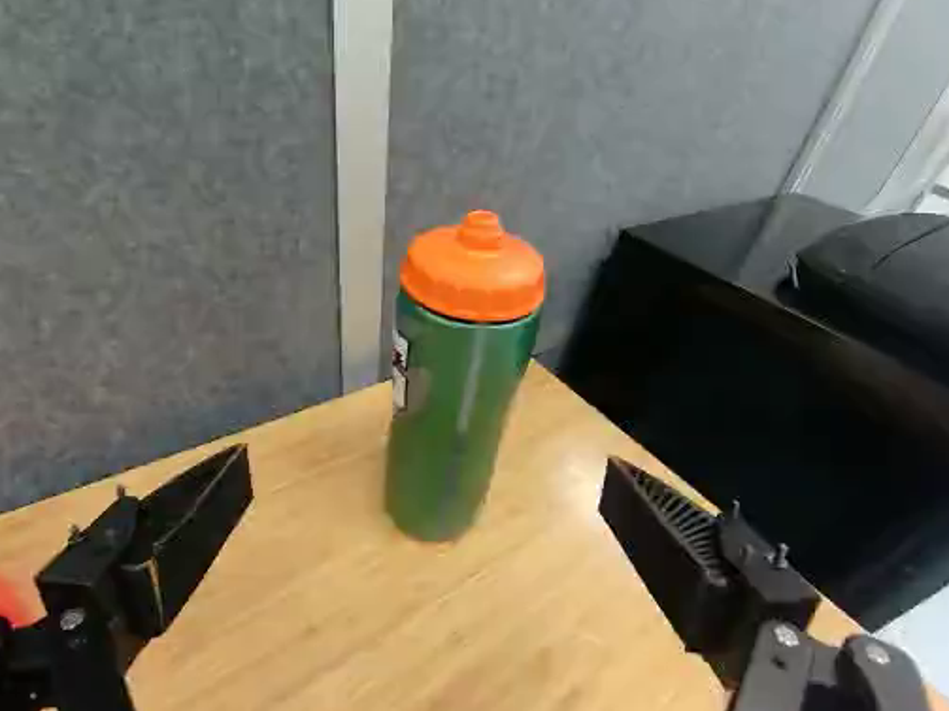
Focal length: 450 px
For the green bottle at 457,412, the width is 0.06 metres.
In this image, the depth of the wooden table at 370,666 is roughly 0.25 metres.
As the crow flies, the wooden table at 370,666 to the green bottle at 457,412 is 0.15 metres.
